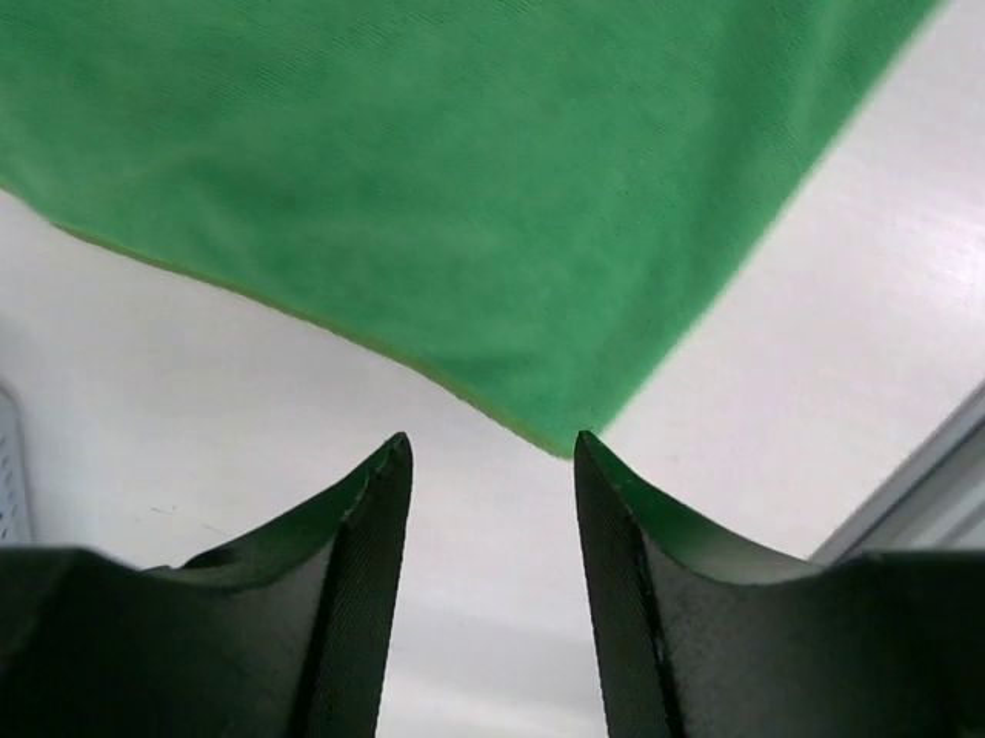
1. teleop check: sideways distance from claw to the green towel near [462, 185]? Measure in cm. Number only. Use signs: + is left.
+0.9
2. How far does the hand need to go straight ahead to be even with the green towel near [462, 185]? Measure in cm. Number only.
9.2
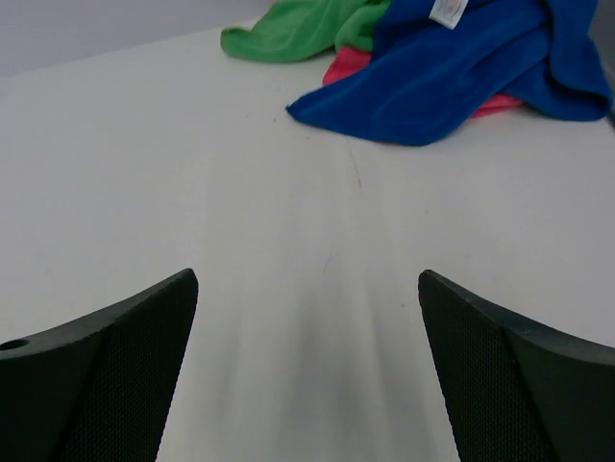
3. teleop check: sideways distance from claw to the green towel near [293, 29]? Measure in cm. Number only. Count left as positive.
+1.6
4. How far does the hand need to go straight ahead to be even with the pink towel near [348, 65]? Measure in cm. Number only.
30.8
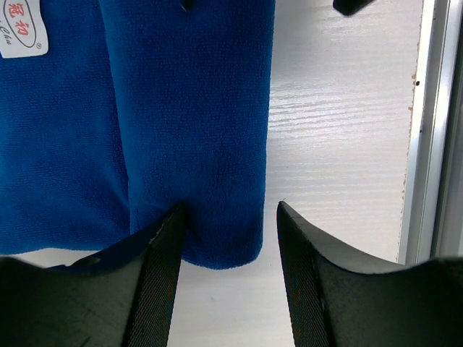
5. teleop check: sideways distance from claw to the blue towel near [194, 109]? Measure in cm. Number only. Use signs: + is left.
+1.6
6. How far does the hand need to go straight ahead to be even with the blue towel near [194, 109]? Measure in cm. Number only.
2.0
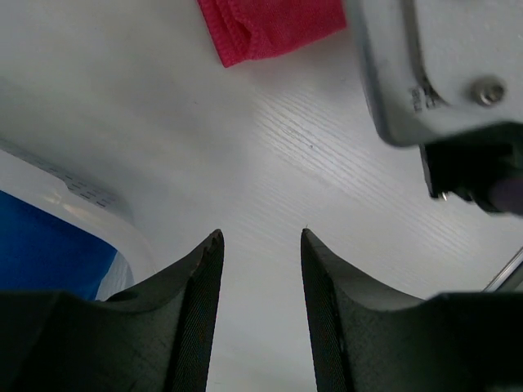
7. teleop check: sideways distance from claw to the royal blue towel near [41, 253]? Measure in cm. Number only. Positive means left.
+14.8
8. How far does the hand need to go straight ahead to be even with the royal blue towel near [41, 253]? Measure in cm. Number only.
2.3
